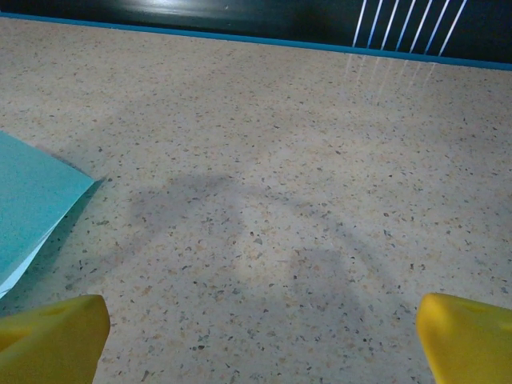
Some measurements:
How far is the paper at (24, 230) from the end of the gripper fingers?
(A) 0.105 m
(B) 0.262 m
(C) 0.166 m
(C)
